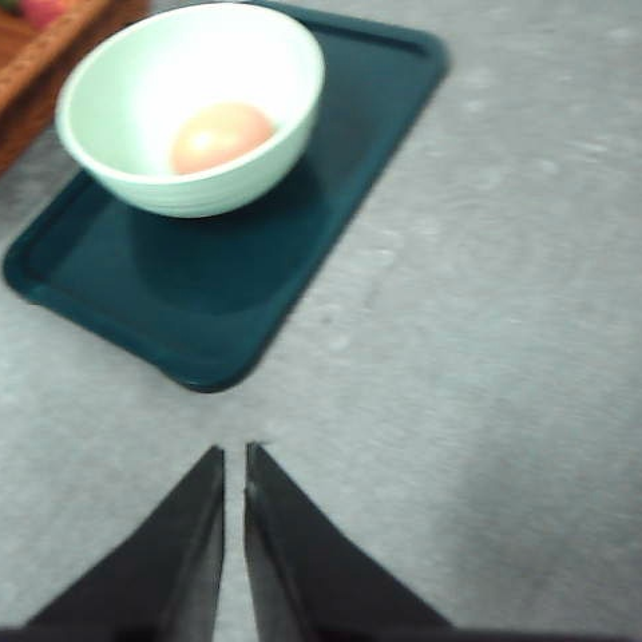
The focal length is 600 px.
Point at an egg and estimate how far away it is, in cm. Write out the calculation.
Location: (226, 130)
Edge pixels: (171, 152), (265, 115)
Size in pixels = √((265 − 171)² + (152 − 115)²) = 101 px
Physical size ≈ 5.2 cm
Distance from the camera = focal length × physical size ÷ size in pixels = 600 × 5.2 ÷ 101 = 30.9 cm
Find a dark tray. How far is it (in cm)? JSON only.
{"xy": [193, 293], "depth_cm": 30.9}
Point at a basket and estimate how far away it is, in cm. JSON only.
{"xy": [12, 66], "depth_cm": 33.8}
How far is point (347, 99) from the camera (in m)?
0.363
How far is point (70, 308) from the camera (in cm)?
31.5
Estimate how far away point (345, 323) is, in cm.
29.0
